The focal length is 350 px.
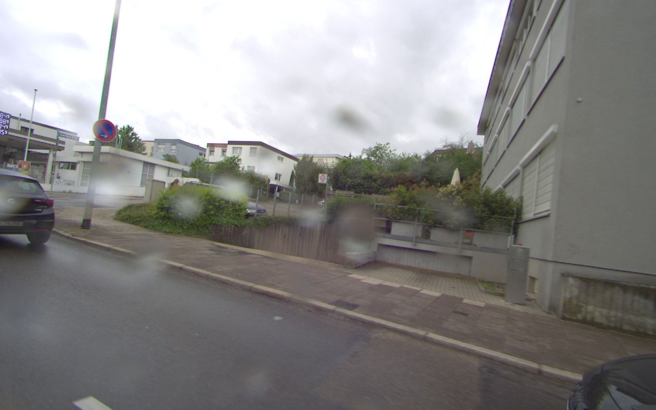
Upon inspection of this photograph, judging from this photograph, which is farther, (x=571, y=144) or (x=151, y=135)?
(x=151, y=135)

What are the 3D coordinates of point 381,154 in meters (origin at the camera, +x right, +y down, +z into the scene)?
(10.22, -9.21, 67.72)

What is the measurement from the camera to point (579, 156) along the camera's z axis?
269 inches

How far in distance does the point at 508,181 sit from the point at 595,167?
687 centimetres

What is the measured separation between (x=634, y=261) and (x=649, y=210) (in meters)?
0.92

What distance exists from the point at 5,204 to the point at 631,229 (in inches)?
430

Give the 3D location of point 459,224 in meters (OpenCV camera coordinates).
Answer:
(3.95, 0.58, 10.68)

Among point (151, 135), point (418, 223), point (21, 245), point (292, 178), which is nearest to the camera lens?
point (21, 245)

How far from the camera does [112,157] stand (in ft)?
101

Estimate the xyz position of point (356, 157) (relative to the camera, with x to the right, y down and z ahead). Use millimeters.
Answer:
(2906, -4653, 36037)

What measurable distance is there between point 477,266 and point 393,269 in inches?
106

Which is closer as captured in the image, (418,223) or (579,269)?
(579,269)

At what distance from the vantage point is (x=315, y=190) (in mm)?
53090

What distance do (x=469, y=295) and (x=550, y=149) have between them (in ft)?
12.3

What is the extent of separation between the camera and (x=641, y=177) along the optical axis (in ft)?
21.3

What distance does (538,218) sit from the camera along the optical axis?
840cm

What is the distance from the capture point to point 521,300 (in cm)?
735

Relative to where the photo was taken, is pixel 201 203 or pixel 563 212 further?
pixel 201 203

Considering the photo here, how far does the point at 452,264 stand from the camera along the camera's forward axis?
11312mm

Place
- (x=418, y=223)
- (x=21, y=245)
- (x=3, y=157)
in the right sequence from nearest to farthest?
1. (x=21, y=245)
2. (x=418, y=223)
3. (x=3, y=157)

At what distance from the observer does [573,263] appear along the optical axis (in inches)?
265

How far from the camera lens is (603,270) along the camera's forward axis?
661 cm

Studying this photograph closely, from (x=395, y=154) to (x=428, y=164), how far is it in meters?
38.1
